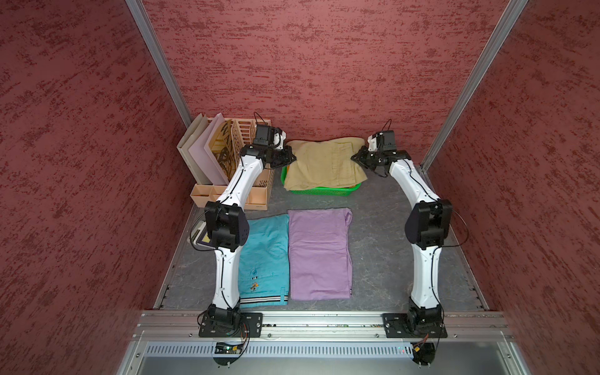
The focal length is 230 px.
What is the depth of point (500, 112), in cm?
79.3
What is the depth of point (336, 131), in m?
1.090
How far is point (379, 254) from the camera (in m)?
0.923
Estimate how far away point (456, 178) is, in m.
1.013
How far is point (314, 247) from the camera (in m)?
0.912
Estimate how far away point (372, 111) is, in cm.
101.4
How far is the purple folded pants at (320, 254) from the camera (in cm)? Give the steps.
Actual size ~ 25.4 cm
Endpoints: (289, 254), (352, 254)
Apparent size = 352 - 289 = 63 px
Depth = focal length * actual size / apparent size = 230 * 25.4 / 63 = 92.7 cm
